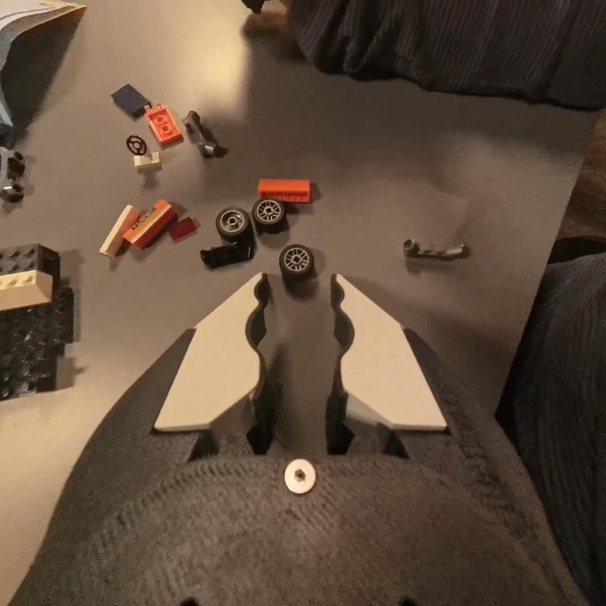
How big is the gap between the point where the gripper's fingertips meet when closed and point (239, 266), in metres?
0.04

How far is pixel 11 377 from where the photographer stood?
13.2 cm

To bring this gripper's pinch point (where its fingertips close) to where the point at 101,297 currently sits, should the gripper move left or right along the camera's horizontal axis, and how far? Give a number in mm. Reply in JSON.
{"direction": "left", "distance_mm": 118}

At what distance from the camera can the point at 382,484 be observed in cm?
4.9

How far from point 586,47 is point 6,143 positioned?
0.38 meters

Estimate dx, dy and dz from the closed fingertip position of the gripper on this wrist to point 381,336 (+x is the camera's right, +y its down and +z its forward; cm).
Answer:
(2.8, 2.7, -6.1)

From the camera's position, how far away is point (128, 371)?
0.14 metres

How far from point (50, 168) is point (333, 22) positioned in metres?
0.20

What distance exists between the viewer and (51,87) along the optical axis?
184 mm

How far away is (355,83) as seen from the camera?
19.2 centimetres

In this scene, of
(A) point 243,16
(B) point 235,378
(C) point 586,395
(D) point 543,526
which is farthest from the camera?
(A) point 243,16

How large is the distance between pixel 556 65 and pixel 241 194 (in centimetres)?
22.2

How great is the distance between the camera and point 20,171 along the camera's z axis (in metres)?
0.17

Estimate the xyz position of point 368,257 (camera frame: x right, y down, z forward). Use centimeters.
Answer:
(4.1, -2.9, 16.0)

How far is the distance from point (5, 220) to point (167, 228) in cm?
9.9

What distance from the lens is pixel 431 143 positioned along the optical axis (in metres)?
0.18

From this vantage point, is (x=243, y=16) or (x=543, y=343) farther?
(x=243, y=16)

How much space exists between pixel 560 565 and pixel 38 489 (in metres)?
0.20

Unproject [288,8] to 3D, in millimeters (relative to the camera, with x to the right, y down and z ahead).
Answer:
(-9, -187, 162)

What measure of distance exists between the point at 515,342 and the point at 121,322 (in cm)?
22.9

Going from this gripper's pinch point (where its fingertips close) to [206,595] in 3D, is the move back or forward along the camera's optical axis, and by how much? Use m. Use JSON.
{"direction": "back", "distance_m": 0.115}

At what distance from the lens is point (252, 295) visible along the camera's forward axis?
11.2 centimetres

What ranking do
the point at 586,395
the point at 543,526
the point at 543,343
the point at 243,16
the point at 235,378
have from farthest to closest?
the point at 243,16 > the point at 543,343 > the point at 586,395 > the point at 235,378 > the point at 543,526

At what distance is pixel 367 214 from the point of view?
6.59 inches

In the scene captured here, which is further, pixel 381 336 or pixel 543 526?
pixel 381 336

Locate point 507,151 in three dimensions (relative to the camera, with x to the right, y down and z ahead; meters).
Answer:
(0.146, -0.108, 0.182)

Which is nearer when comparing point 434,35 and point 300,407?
point 300,407
